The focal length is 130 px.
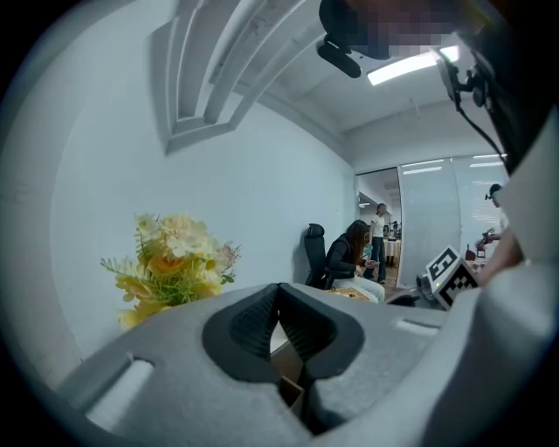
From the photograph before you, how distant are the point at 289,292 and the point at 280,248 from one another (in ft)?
4.389

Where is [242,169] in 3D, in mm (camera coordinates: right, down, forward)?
(-334, -471, 1148)

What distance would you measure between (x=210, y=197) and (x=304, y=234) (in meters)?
1.153

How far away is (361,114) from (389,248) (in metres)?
3.615

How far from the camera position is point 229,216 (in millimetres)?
1074

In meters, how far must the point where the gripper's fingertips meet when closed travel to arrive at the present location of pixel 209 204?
1.047

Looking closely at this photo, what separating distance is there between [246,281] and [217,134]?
1366mm

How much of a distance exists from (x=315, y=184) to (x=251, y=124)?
113.2 centimetres

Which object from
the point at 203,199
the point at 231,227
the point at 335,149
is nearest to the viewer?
the point at 203,199

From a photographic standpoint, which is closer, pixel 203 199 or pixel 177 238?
pixel 177 238

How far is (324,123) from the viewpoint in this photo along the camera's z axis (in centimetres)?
211.0

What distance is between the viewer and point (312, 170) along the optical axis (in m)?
1.772

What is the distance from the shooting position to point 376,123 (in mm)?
2130

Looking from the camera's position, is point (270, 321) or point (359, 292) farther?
point (359, 292)

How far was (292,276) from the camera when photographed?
1505mm

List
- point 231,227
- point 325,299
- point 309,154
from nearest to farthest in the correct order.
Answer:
point 325,299 < point 231,227 < point 309,154

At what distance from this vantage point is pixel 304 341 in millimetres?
70

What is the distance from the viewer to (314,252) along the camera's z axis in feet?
4.852

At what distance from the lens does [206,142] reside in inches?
37.01

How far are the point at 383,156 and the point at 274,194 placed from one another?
8.659ft

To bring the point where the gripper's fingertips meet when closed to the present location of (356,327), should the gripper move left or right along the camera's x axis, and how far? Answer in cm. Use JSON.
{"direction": "right", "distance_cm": 2.9}

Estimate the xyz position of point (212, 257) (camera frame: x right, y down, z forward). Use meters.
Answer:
(-0.064, 0.035, 0.117)

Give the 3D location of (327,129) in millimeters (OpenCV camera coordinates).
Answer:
(947, -1762, 2163)

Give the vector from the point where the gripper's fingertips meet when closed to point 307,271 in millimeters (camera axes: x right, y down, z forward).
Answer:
(382, 633, 1572)

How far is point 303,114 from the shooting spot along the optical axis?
1.746 m

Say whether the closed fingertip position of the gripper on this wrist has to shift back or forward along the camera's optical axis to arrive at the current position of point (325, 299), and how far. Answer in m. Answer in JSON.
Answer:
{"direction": "back", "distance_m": 0.032}

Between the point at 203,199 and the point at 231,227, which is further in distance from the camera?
the point at 231,227
